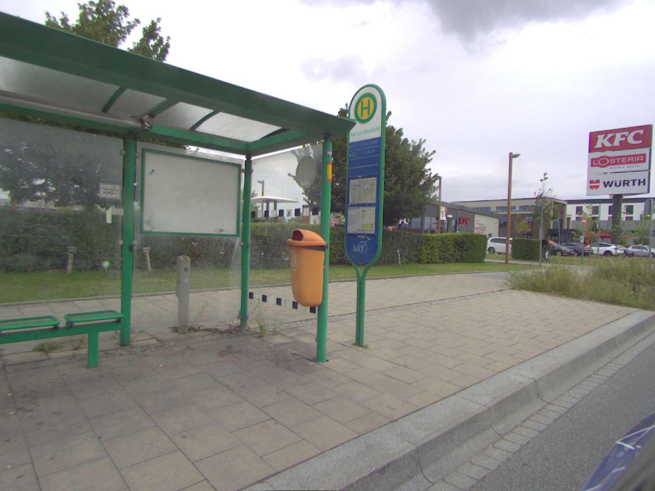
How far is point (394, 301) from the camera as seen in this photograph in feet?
25.3

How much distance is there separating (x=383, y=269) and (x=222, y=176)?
898 cm

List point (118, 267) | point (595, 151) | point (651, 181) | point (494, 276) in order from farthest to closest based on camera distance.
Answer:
1. point (595, 151)
2. point (651, 181)
3. point (494, 276)
4. point (118, 267)

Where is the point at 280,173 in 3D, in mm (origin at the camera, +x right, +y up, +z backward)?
(-605, 888, -5161)

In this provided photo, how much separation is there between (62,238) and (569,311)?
10.7m

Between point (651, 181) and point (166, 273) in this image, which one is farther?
point (651, 181)

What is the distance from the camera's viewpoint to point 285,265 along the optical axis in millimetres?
13725

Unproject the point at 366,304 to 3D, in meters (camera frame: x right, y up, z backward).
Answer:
(0.68, -1.00, -7.28)

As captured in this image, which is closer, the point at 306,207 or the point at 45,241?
the point at 306,207

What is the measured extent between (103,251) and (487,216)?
2694 inches

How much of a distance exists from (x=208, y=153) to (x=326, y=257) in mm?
1984

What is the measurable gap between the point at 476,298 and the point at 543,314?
5.03 feet

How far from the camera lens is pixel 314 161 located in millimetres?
4508

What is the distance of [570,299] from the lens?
9203 mm

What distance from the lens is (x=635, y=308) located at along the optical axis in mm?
8650

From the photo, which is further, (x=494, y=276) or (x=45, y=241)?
(x=494, y=276)

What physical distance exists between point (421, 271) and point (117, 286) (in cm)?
898

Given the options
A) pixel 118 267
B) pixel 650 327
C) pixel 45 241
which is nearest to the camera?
pixel 650 327

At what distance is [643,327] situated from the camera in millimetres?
7206

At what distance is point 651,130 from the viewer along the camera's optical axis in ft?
218

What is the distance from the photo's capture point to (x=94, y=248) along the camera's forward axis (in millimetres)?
9534

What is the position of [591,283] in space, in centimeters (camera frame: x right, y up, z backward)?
(645, -89, -1038)

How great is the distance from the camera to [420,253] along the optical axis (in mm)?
19017
